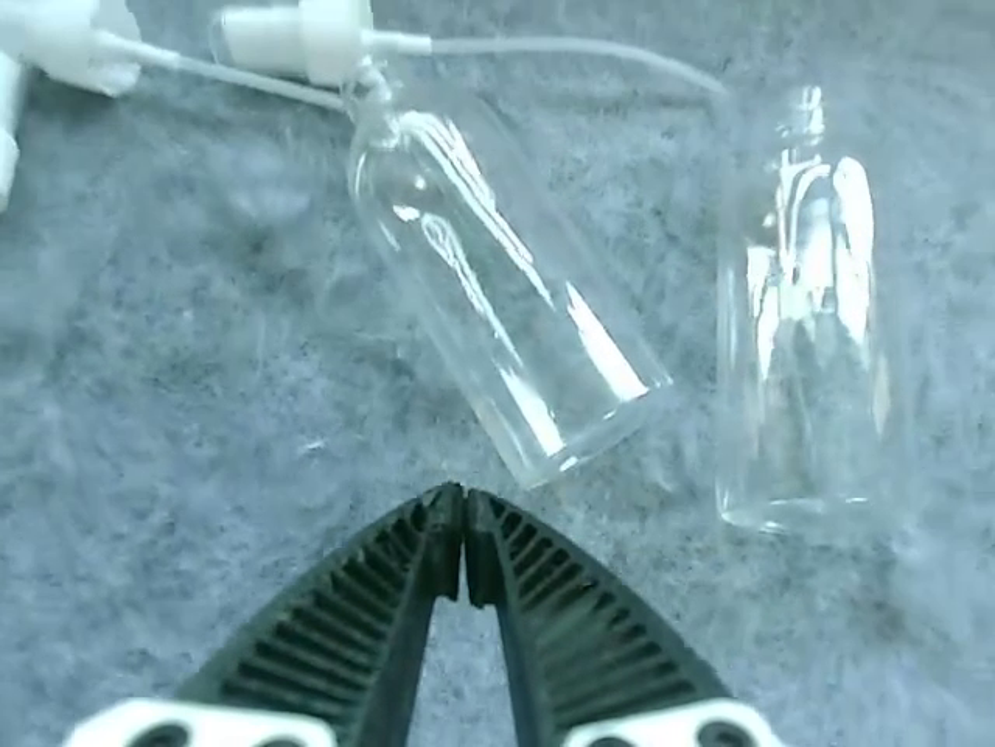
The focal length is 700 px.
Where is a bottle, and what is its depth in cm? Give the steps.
Location: (540, 343)
Edge pixels: (370, 64), (608, 445)
Size in pixels = sqrt((608 - 370)**2 + (445 - 64)**2) = 449 px
True size ~ 12.2 cm
Depth = focal length * true size / size in pixels = 700 * 12.2 / 449 = 19.0 cm
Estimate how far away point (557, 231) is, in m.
0.195
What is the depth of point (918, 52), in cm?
22.6
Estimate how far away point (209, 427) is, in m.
0.171
